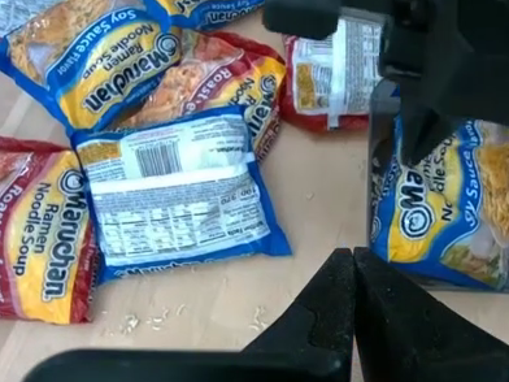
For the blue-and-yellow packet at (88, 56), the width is 117 mm.
